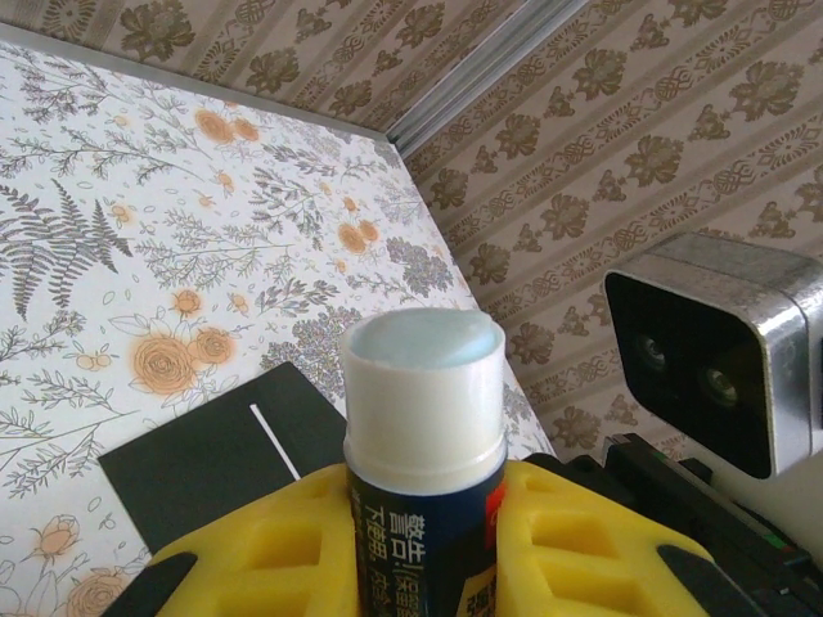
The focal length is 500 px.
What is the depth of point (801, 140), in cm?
56.9
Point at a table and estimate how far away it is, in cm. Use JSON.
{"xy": [129, 193], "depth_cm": 38.6}
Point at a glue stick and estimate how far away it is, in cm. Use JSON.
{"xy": [425, 424], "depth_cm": 6.6}
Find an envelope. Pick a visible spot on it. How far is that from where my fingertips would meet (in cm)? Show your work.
Where the fingertips would meet: at (425, 492), depth ≈ 9.4 cm
Envelope: at (212, 469), depth ≈ 33.1 cm
Forward = object depth − fingertip depth = 33.1 − 9.4 = 23.7 cm
Right of the fingertips ≈ -13.7 cm
Down from the fingertips ≈ 7.2 cm
Straight-line distance = √(forward² + right² + down²) = √(23.7² + (-13.7)² + 7.2²) = 28.3 cm
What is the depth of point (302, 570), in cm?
6.1
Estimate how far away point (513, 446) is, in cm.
62.8
